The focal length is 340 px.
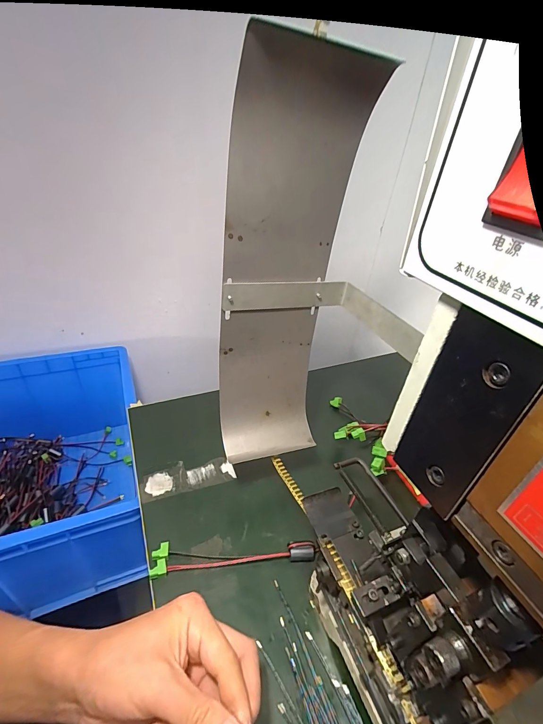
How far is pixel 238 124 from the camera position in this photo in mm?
265

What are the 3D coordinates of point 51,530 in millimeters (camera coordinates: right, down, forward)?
(-280, 214, 426)

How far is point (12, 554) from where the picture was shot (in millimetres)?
429

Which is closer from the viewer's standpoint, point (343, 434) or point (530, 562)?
point (530, 562)

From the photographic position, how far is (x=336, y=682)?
308 mm

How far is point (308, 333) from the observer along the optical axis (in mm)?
417

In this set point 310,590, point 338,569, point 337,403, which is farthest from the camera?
point 337,403

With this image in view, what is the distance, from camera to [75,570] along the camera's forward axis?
463mm

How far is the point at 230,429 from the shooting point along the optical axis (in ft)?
1.357

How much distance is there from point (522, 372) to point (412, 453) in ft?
0.278

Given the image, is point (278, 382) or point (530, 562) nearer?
point (530, 562)

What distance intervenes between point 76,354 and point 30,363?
8.4 centimetres

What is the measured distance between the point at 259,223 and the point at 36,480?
2.320 feet

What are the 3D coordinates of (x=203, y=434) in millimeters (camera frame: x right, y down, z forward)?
(-116, 125, 574)

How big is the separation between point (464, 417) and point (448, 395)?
1.2 cm

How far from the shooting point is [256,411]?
437mm

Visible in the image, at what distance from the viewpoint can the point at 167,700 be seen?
0.716 ft

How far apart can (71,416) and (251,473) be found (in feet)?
1.769

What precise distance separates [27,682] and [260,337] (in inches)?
13.60

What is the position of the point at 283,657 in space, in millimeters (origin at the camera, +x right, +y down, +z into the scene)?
(11, 283, 321)

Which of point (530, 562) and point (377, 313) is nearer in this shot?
point (530, 562)

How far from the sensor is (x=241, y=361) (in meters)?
0.404

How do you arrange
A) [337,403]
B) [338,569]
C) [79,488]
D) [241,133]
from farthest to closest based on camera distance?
[79,488] > [337,403] > [338,569] > [241,133]
